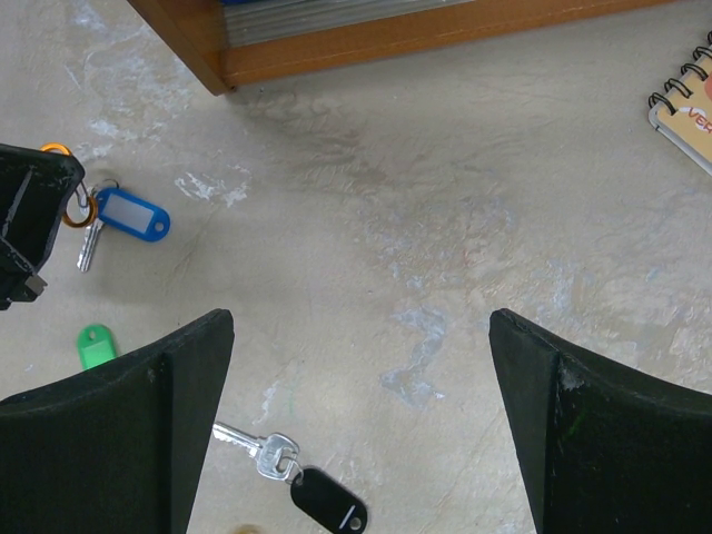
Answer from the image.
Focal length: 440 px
Reading the photo left to right like a line of English text, do you come to the green tag near [95, 344] after or before the photo's centre?
A) before
B) after
-> A
In top-left-origin pixel coordinates, would checking whether the y of the black-tagged key near [319, 495] is below the y of the green tag near [95, 344] numerically return true?
A) no
B) yes
-> A
To keep clear of the green tag near [95, 344], should the operator jog the gripper to the right or left, as seen in the camera image?
A) right
B) left
-> A
